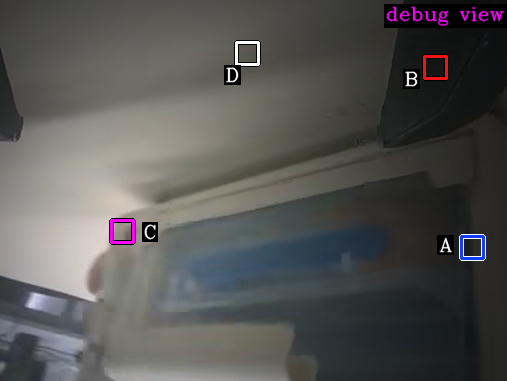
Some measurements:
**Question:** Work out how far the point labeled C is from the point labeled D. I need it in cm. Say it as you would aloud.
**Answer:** twenty-one centimetres

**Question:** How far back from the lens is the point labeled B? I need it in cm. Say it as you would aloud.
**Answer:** seven centimetres

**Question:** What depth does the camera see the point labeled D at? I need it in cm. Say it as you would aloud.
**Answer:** twenty-seven centimetres

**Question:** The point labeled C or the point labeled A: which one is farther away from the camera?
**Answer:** the point labeled C

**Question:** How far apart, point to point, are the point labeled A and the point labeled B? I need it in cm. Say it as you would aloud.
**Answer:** twenty centimetres

